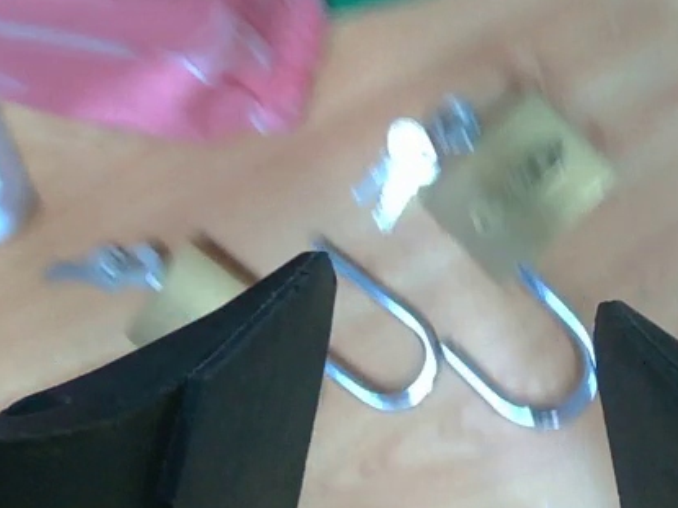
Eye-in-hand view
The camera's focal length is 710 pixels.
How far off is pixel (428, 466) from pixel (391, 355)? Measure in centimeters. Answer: 5.3
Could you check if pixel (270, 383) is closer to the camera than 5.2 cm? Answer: no
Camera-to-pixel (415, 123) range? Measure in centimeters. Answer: 30.6
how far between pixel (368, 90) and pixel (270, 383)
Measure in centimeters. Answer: 22.2
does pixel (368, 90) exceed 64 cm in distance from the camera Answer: no
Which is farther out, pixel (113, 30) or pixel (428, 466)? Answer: pixel (428, 466)
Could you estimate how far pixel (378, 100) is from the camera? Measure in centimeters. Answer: 31.0
